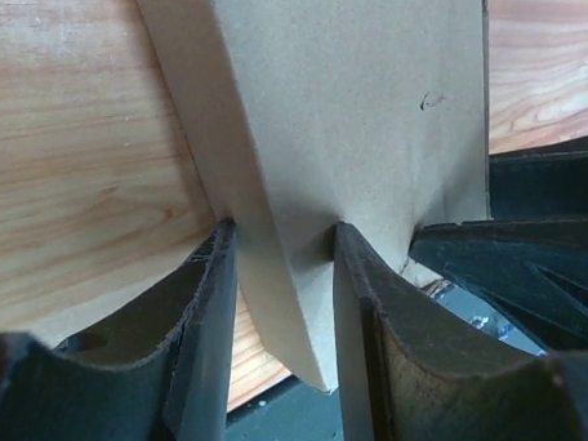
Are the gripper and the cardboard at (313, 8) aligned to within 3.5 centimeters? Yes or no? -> No.
